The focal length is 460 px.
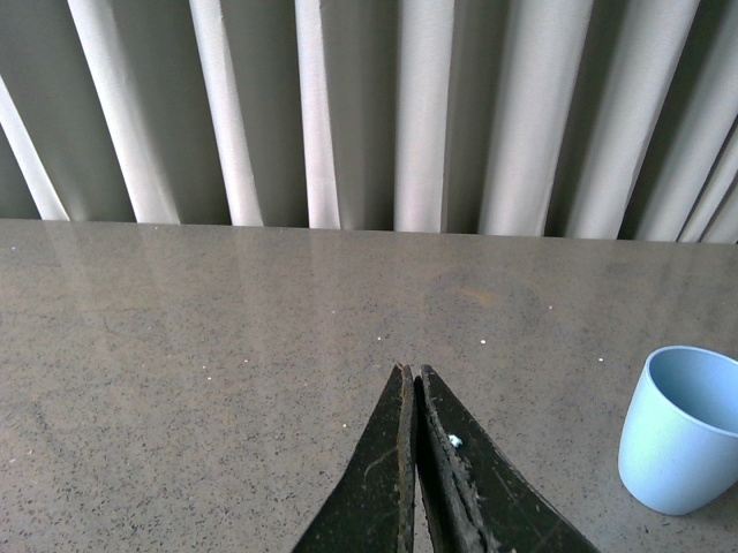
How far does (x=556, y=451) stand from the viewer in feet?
1.198

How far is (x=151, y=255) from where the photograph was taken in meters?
0.637

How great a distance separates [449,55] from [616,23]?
0.201 metres

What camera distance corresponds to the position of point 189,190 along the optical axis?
0.691 m

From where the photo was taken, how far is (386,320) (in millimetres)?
510

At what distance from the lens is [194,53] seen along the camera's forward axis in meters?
0.596

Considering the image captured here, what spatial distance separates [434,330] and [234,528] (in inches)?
10.74

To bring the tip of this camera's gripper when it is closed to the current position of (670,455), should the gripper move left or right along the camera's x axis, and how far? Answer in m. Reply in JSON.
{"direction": "right", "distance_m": 0.180}

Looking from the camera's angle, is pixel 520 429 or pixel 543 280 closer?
pixel 520 429

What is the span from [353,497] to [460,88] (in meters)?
0.598

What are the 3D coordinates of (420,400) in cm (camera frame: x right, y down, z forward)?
(1.0, 2.2, 8.6)

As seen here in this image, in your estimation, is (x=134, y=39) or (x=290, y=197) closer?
(x=134, y=39)

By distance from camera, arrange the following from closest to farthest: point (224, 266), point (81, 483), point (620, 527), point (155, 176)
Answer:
point (620, 527), point (81, 483), point (224, 266), point (155, 176)

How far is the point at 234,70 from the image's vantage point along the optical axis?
21.85 inches

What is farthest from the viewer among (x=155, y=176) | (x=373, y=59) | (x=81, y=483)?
(x=155, y=176)

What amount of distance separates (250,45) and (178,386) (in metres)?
0.403

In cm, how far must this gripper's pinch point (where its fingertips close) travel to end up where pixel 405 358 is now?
35.9

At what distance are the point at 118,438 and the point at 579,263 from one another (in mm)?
575

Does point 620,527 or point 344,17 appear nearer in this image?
point 620,527

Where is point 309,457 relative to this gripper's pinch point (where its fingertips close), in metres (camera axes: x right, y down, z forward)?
(-0.055, 0.115, 0.256)

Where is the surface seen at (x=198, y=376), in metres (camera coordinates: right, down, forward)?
(-0.160, 0.088, 0.433)

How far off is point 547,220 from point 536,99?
0.199 metres

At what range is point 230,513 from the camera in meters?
0.319

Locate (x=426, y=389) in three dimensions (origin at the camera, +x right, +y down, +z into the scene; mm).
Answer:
(11, 21, 88)

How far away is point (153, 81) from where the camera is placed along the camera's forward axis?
584 millimetres

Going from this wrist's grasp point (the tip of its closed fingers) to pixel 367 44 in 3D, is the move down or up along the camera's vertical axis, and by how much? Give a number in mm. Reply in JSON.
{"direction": "up", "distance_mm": 308}

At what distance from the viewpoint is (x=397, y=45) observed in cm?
56.7
